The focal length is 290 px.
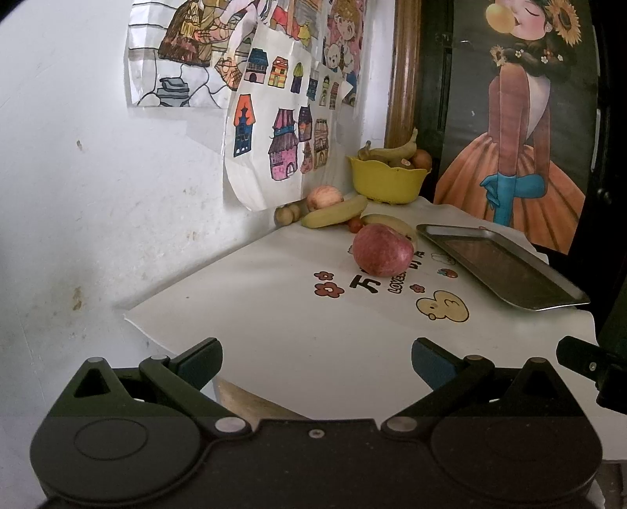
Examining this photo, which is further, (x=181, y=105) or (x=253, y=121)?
(x=253, y=121)

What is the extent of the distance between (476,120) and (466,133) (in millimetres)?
64

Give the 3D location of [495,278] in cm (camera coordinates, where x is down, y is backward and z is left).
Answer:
(1.2, -37.2, -26.2)

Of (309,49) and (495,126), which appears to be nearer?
(309,49)

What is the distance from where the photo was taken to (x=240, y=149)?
1.108 ft

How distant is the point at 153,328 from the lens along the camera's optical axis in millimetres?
214

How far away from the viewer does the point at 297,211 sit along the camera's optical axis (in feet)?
1.588

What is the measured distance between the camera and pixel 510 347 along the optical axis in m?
0.237

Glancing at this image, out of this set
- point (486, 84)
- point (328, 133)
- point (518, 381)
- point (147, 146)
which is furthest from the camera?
point (486, 84)

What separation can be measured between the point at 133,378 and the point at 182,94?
0.262 m

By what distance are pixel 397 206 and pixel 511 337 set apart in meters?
0.490

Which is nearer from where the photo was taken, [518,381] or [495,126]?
[518,381]

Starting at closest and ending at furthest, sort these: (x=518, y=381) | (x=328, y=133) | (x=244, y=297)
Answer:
1. (x=518, y=381)
2. (x=244, y=297)
3. (x=328, y=133)

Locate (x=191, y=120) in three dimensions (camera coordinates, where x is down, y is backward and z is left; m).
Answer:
(-0.152, -0.252, 0.126)

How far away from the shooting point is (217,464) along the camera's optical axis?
0.045 m

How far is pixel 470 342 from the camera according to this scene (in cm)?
24.2

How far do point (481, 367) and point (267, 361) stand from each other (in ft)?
0.513

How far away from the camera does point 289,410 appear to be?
17.0 cm

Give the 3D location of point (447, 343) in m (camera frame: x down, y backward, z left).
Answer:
(0.067, -0.240, -0.119)

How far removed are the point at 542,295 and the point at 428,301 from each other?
205 millimetres

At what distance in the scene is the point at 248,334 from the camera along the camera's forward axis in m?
0.231

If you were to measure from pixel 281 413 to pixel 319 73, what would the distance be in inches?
21.02

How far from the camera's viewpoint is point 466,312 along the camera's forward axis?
0.953 feet
